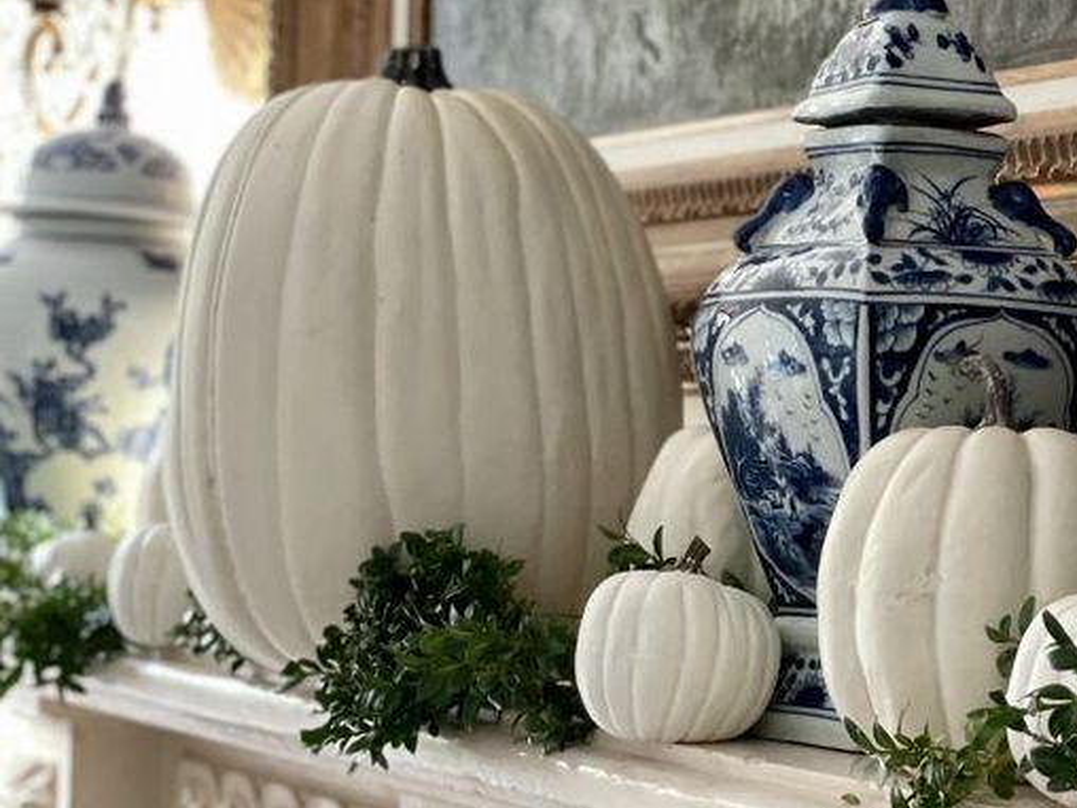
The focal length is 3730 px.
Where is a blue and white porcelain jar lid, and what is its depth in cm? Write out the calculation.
Position in the image: (906, 62)
Edges: (817, 73), (980, 56)
Size in pixels = √((980 - 817)² + (73 - 56)²) = 164 px
True size ≈ 7.6 cm
Distance = focal length · true size / size in pixels = 3730 · 7.6 / 164 = 172.9 cm
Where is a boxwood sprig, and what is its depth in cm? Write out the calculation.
Position in the image: (439, 654)
Edges: (289, 664), (573, 650)
Size in pixels = √((573 - 289)² + (664 - 650)²) = 284 px
True size ≈ 13.8 cm
Distance = focal length · true size / size in pixels = 3730 · 13.8 / 284 = 181.2 cm
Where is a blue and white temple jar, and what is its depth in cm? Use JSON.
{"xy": [885, 300], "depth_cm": 167.4}
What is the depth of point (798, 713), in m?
1.716
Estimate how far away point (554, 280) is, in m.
1.925
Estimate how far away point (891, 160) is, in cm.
171.5
